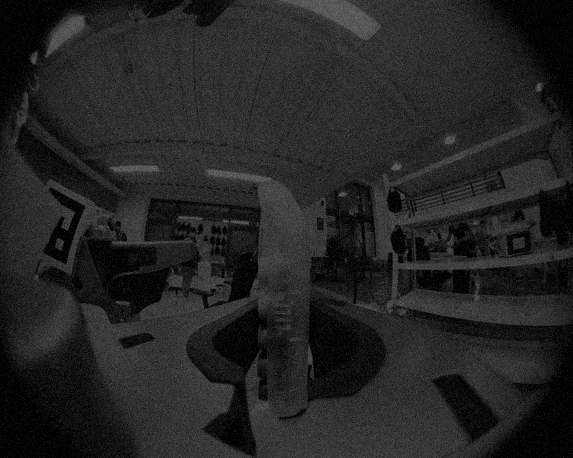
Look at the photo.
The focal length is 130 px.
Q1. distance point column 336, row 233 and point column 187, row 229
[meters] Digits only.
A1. 5.16

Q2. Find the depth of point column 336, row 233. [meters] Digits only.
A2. 5.22

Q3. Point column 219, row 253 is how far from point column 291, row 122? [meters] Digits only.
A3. 3.58

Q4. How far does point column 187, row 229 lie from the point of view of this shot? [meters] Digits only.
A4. 3.38

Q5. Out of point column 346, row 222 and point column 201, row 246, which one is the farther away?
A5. point column 346, row 222

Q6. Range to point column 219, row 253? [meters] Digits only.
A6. 3.61

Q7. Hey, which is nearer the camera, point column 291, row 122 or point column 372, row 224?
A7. point column 291, row 122

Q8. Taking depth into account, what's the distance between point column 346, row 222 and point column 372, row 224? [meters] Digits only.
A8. 1.79

